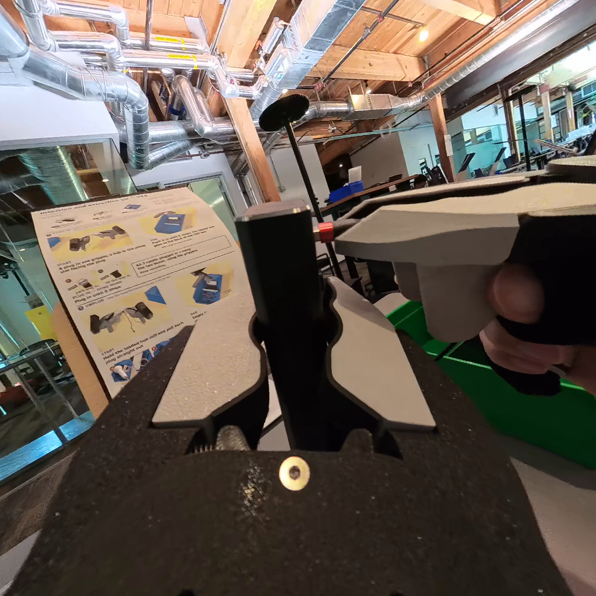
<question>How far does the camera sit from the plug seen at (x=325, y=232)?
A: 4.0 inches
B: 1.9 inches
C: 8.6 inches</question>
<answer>A: 4.0 inches</answer>
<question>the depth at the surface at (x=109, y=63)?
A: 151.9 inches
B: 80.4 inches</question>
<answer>B: 80.4 inches</answer>
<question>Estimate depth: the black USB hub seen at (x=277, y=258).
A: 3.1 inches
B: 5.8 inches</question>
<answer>A: 3.1 inches</answer>
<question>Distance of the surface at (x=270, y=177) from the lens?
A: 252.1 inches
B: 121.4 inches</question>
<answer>B: 121.4 inches</answer>
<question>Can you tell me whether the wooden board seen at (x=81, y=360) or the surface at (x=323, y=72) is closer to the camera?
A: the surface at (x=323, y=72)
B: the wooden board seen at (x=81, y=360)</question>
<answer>B: the wooden board seen at (x=81, y=360)</answer>
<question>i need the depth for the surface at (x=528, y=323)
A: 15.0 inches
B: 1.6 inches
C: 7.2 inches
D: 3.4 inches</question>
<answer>D: 3.4 inches</answer>
